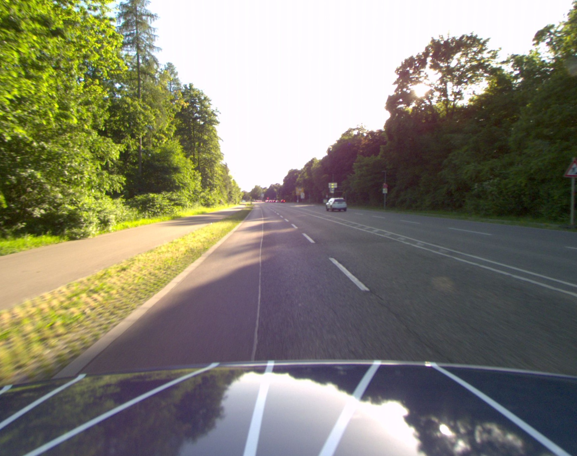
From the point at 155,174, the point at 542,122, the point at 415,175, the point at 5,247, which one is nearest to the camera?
the point at 5,247

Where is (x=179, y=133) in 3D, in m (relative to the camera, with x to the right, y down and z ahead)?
(-17.32, -14.98, 47.82)

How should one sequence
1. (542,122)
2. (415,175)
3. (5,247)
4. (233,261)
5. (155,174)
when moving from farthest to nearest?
(415,175), (155,174), (542,122), (5,247), (233,261)

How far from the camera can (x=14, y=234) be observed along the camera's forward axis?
10831 mm

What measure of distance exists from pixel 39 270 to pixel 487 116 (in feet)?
120

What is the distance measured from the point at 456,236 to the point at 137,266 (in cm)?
1212

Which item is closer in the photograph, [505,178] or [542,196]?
[542,196]

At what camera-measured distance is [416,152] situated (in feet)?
118

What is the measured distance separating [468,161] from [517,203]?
6069 millimetres

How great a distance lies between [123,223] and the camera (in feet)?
60.4

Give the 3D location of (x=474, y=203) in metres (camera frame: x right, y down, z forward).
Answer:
(14.71, -2.00, 25.86)

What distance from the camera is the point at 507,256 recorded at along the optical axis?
8919 millimetres

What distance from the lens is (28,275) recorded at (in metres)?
7.10

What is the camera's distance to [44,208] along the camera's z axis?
37.1 feet

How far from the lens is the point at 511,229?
1555cm

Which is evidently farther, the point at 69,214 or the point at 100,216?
the point at 100,216

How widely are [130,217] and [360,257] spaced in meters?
16.0

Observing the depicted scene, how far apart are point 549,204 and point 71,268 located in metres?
24.0

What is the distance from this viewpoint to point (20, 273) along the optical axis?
284 inches

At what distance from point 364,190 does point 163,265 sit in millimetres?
51937

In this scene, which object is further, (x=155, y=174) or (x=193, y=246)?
(x=155, y=174)

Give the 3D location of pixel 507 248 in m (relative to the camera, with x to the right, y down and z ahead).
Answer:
(6.74, 0.59, 10.24)

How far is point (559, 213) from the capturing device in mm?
18410
